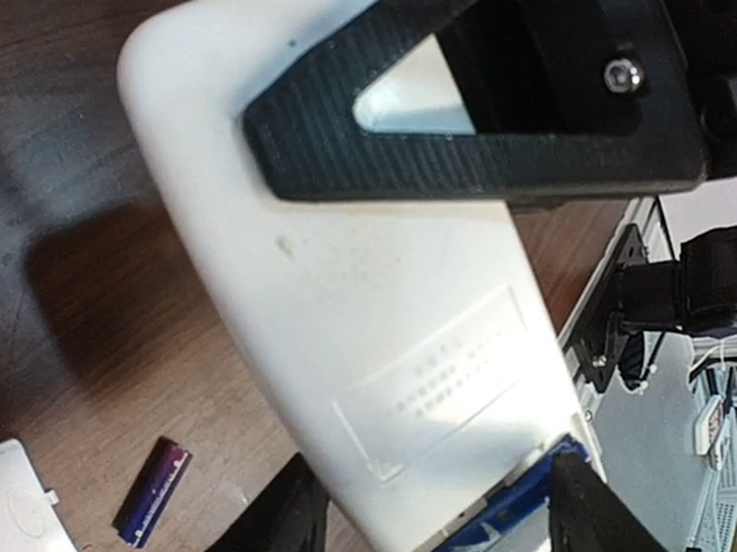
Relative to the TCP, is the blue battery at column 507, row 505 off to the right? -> Yes
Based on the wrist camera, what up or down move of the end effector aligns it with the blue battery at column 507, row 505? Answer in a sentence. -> Nudge it 0.4 centimetres down.
